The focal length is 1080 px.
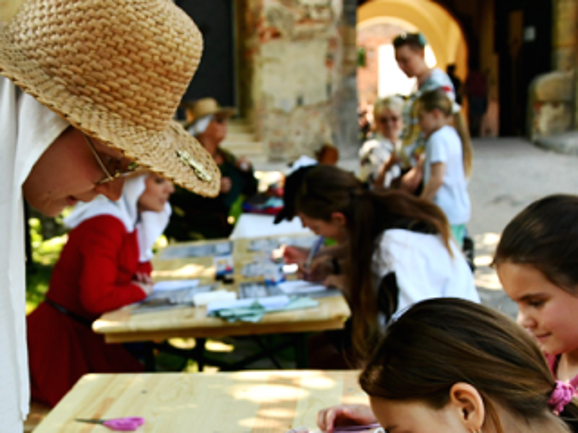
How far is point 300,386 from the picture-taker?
9.11 ft

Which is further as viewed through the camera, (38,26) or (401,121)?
(401,121)

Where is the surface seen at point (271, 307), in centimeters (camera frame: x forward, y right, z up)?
(412, -7, -35)

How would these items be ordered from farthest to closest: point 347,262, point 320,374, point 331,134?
point 331,134
point 347,262
point 320,374

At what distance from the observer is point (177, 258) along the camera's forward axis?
586 cm

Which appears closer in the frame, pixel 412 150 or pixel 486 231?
pixel 412 150

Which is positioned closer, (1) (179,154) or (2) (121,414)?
(1) (179,154)

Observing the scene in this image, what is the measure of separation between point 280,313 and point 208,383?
4.18 feet

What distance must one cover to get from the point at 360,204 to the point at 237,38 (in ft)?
35.2

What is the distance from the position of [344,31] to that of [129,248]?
10.7 meters

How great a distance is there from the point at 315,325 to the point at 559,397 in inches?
92.9

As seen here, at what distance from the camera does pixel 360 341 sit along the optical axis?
4.20 m

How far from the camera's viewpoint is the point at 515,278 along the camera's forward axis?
2385 millimetres

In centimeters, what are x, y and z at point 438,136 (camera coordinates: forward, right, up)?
(693, 90, 49)

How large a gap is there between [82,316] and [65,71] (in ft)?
9.72

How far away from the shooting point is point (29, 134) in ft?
4.69

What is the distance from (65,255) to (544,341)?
2.49 metres

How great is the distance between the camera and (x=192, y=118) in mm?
8858

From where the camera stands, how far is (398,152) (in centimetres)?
820

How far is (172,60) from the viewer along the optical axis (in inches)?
61.4

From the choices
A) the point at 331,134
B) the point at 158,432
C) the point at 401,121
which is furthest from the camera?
the point at 331,134

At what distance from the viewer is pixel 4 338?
146cm

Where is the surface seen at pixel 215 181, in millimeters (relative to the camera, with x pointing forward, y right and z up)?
(1794, -121, 58)
